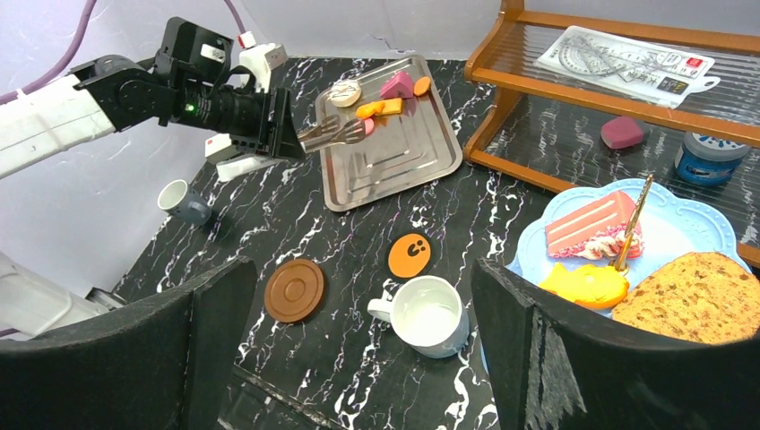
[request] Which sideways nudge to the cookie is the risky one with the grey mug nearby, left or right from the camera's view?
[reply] left
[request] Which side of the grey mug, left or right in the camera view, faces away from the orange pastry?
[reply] left
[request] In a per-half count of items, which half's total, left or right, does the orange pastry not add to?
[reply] left
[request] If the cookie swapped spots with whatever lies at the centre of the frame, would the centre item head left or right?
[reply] right
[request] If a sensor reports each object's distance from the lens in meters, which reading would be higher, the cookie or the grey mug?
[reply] the grey mug
